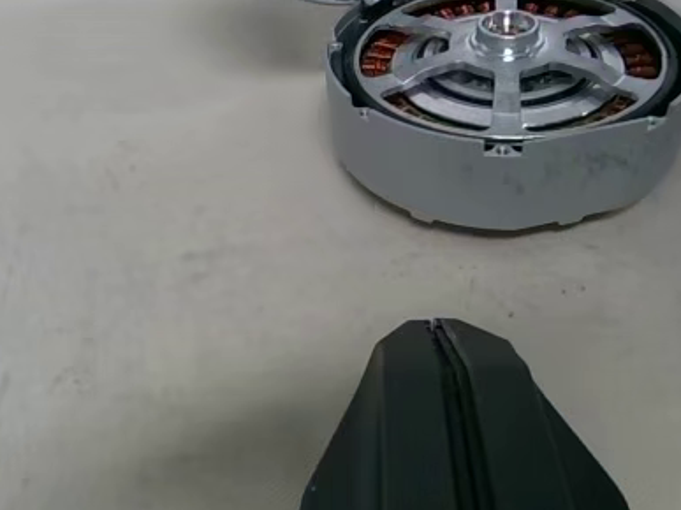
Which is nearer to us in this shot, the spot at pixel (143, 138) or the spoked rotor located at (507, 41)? The spoked rotor located at (507, 41).
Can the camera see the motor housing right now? Yes.
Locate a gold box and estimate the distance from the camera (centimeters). Not in the image.
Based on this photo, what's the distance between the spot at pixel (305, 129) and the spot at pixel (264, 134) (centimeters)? Approximately 1.2 cm.
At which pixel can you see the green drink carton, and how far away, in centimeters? No green drink carton visible.
